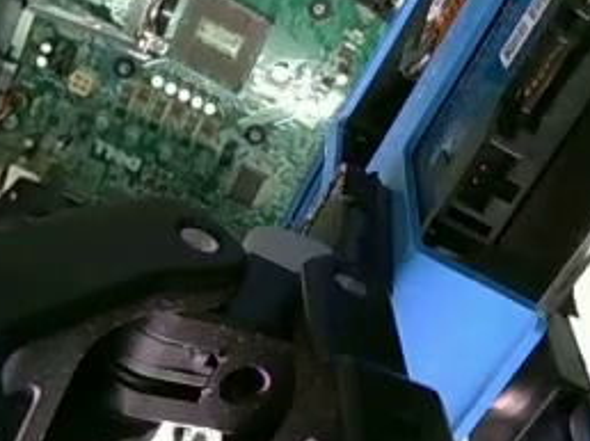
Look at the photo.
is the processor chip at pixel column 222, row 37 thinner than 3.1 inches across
Yes.
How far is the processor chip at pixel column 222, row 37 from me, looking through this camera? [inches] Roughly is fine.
18
